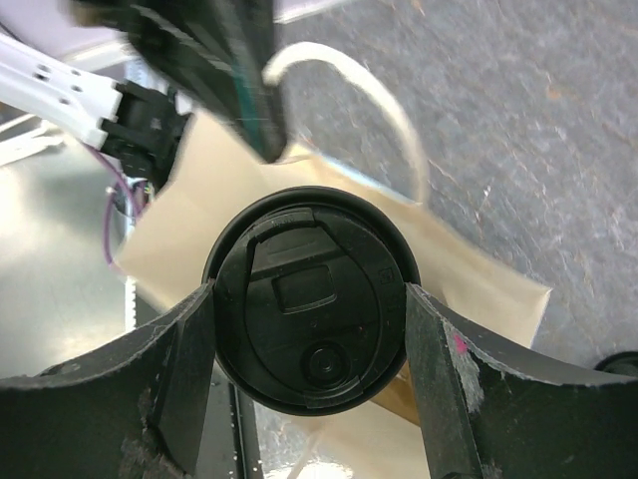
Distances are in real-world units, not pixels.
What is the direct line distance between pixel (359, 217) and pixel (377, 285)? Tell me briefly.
2.6cm

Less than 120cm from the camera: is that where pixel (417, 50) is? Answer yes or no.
yes

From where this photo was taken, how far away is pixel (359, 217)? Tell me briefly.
Approximately 14.7cm.

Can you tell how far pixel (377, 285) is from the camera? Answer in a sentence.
Its depth is about 14.1cm.

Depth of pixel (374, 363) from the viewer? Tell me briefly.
Approximately 14.2cm.

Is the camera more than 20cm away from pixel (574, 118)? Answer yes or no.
yes

